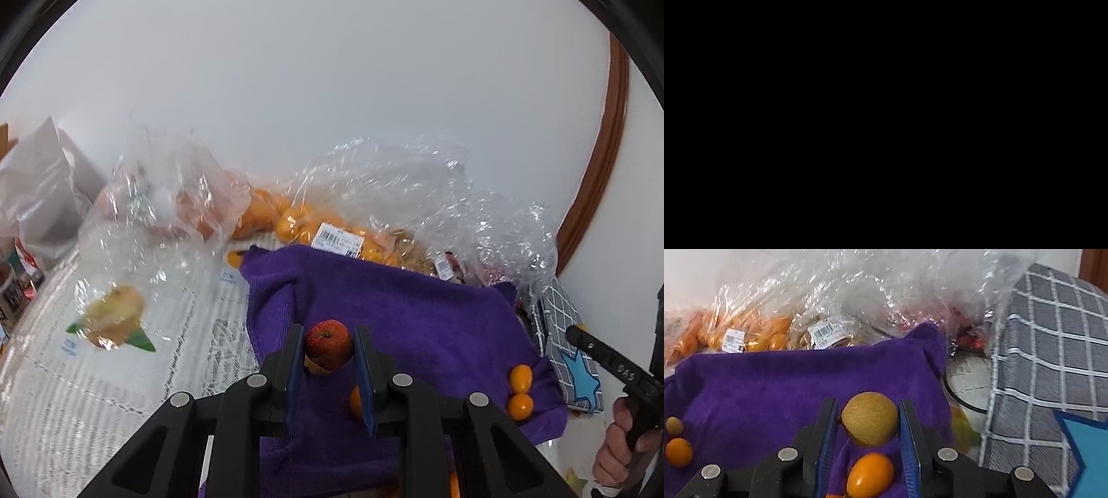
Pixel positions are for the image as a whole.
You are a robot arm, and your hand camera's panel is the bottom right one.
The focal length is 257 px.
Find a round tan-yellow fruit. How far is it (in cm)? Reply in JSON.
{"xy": [870, 419], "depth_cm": 10.5}
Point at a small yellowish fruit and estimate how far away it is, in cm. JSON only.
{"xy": [673, 425], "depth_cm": 23.2}
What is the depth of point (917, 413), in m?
0.22
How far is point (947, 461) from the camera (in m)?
0.07
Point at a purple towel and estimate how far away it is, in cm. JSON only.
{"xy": [763, 386], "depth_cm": 30.0}
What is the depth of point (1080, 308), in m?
0.23
